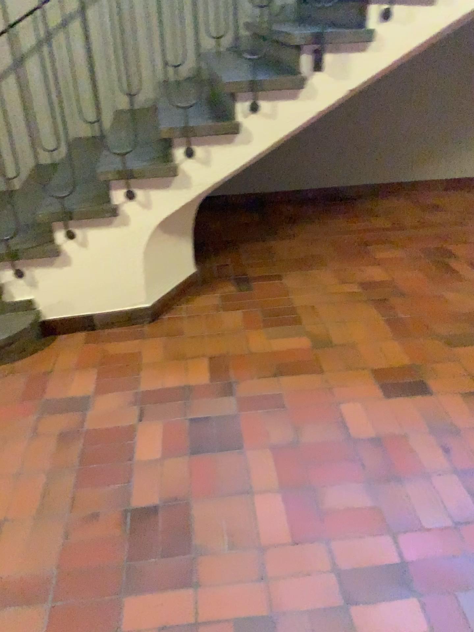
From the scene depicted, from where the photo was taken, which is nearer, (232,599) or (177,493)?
(232,599)

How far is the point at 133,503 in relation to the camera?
175 centimetres

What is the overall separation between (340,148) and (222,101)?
1.95m

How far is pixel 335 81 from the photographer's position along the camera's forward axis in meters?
2.33

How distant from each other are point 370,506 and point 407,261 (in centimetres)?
193

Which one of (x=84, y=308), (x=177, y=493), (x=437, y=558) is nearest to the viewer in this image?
(x=437, y=558)

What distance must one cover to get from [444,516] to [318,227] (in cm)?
251

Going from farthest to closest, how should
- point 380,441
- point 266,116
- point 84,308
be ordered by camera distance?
point 84,308, point 266,116, point 380,441

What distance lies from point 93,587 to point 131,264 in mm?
1508

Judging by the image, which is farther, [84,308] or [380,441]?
[84,308]

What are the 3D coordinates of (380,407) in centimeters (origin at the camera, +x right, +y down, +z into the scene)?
(58, 40, 211)

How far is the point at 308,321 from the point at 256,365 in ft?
1.51

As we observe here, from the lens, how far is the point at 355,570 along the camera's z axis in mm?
1514

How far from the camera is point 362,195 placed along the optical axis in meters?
4.35

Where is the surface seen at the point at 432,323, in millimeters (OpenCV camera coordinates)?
(990, 72, 2643)

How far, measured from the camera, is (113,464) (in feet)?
6.23

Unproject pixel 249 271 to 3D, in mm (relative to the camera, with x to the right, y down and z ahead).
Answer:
(83, -232, 3234)

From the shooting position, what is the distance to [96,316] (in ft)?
8.91

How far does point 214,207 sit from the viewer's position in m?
4.22

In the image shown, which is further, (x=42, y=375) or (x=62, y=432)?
(x=42, y=375)

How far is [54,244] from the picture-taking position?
2475mm

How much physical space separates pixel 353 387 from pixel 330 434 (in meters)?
0.31

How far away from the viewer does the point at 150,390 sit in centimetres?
226
